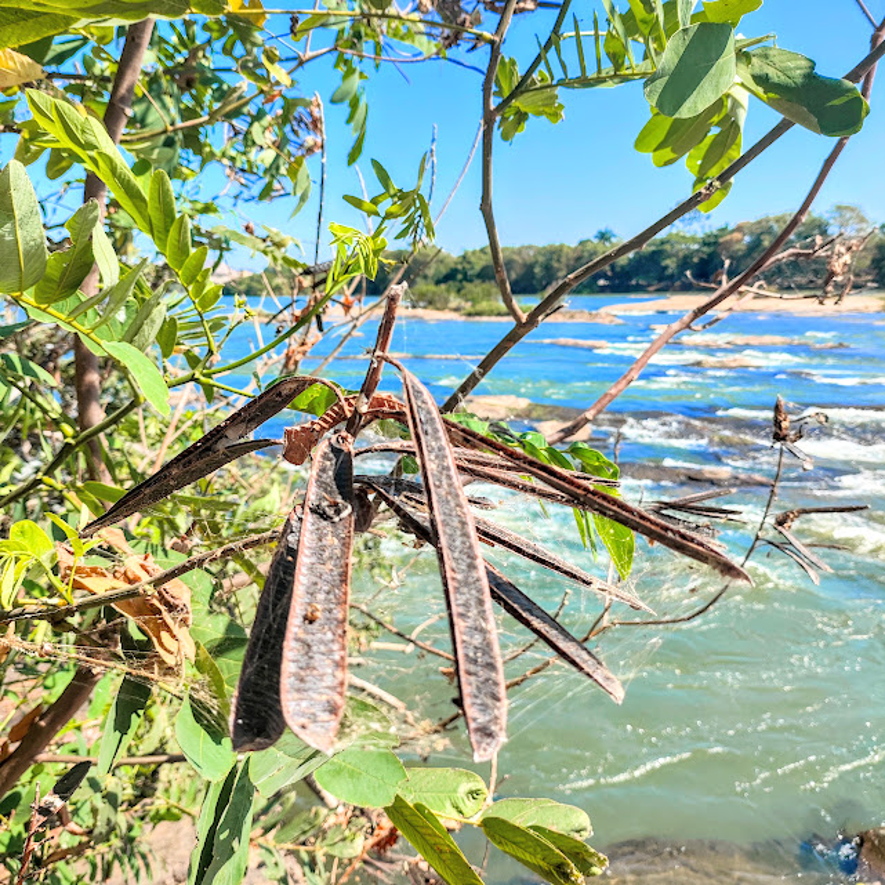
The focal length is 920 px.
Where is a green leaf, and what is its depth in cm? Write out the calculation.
Pixel: (804, 91)
Edges: (740, 57), (862, 124)
Span in the image = √((862 − 740)² + (124 − 57)²) = 139 px
Actual span ≈ 4.7 cm
Distance from the camera = focal length × actual span ÷ span in the image = 920 × 4.7 ÷ 139 = 31.1 cm
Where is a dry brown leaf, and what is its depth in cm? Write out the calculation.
Pixel: (140, 609)
Edges: (60, 544), (195, 646)
Span in the image = √((195 − 60)² + (646 − 544)²) = 169 px
Actual span ≈ 5.7 cm
Distance from the camera = focal length × actual span ÷ span in the image = 920 × 5.7 ÷ 169 = 31.0 cm
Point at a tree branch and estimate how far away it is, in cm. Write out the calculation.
Pixel: (98, 192)
Edges: (90, 470), (131, 26)
Span in the image = √((131 − 90)² + (470 − 26)²) = 446 px
Actual span ≈ 22.7 cm
Distance from the camera = focal length × actual span ÷ span in the image = 920 × 22.7 ÷ 446 = 46.8 cm
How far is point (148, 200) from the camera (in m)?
0.317
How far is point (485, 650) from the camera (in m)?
0.197
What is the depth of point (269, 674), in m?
0.204
